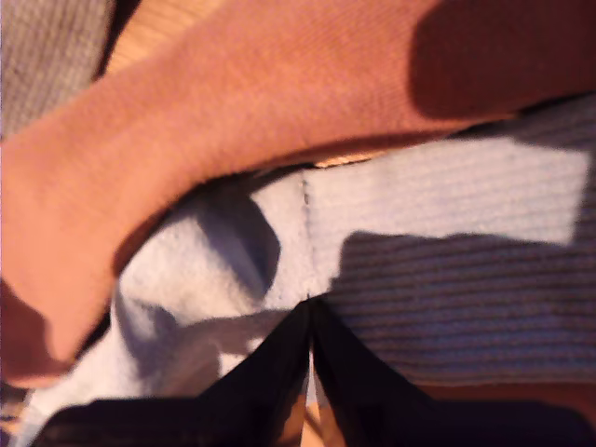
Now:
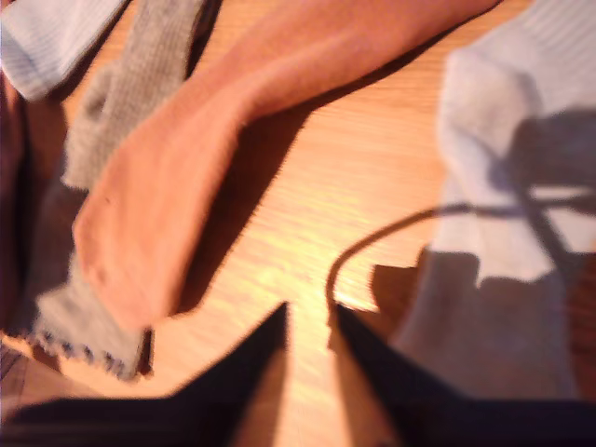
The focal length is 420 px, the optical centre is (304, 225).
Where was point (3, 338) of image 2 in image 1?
out of view
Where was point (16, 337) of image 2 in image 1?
out of view
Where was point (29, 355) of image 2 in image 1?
out of view
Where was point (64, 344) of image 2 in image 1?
out of view
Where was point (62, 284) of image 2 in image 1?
out of view
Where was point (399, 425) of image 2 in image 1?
on the gripper
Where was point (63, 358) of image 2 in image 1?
out of view
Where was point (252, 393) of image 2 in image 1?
on the gripper
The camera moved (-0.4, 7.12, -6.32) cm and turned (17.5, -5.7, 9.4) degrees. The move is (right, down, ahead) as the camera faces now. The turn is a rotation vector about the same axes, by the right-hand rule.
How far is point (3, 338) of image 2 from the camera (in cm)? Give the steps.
Same point in image 1: out of view, so can't triangulate
Estimated depth ≈ 25.1 cm
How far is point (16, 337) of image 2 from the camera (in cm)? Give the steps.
Same point in image 1: out of view, so can't triangulate
Estimated depth ≈ 24.8 cm
